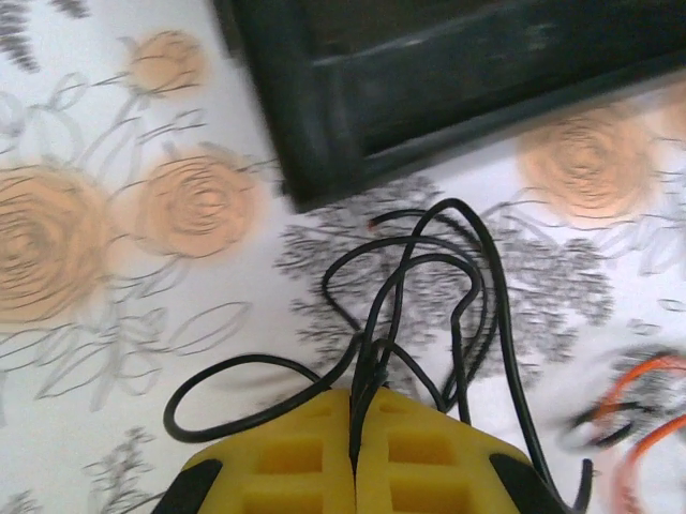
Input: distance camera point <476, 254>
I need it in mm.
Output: Around 108 mm.
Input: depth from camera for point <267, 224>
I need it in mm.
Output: Looks like 104 mm.
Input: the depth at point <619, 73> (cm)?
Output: Roughly 8.3 cm.
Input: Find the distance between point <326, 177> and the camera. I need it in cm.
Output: 7.4 cm or so.
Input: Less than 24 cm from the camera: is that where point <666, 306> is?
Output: yes
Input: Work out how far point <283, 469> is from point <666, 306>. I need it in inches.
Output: 4.2 in
